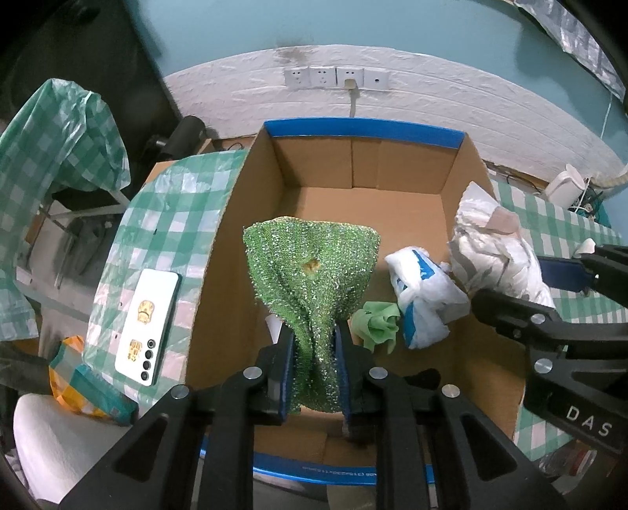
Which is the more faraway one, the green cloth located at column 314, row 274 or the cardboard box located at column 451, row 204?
The cardboard box is more distant.

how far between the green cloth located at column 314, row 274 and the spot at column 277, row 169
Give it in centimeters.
Just about 20.6 cm.

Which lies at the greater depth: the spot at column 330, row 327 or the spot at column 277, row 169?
The spot at column 277, row 169 is farther.

